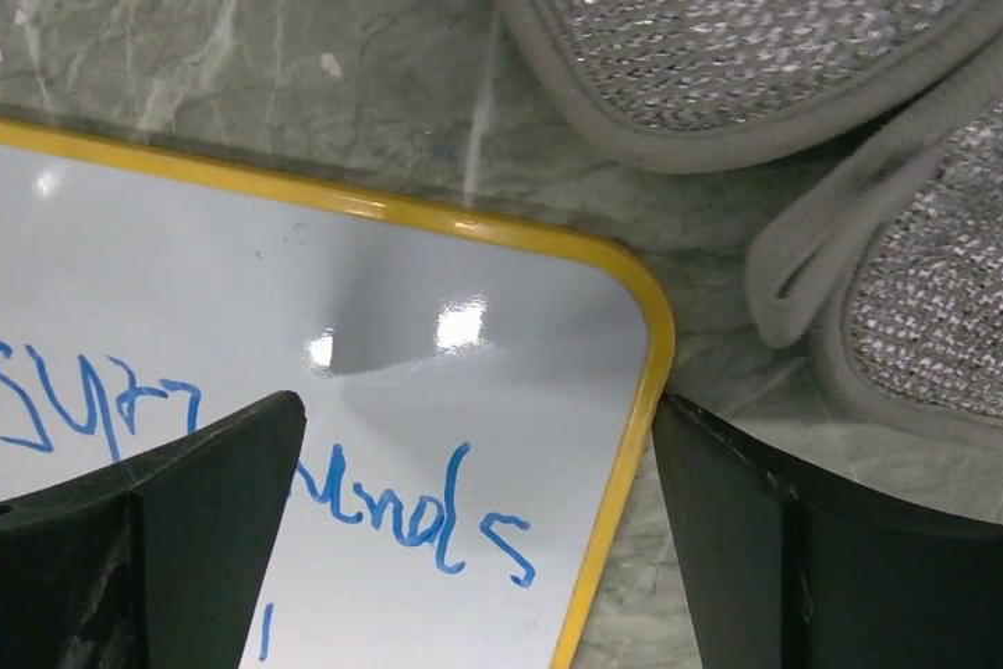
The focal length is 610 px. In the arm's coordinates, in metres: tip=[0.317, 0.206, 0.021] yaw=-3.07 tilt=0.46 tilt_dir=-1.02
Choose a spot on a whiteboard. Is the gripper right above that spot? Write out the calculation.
Whiteboard: pixel (142, 285)
Where the gripper would land: (484, 390)
Offset right in the image ≈ -0.094 m
Offset up in the image ≈ 0.023 m
Image right, in the arm's axes = (cos(yaw), sin(yaw)) = (cos(-3.07), sin(-3.07)) = (-0.997, -0.072)
Image up, in the arm's axes = (-sin(yaw), cos(yaw)) = (0.072, -0.997)
Move = offset right × image right + offset up × image up = -0.094 × (-0.997, -0.072) + 0.023 × (0.072, -0.997) = (0.095, -0.016) m
Goal = tip + move = (0.317, 0.206) + (0.095, -0.016) = (0.412, 0.190) m
Distance to move = √(0.095² + (-0.016)²) = 0.096 m
Lined up (within 0.02 m)? 0.096 ≥ 0.02, so no
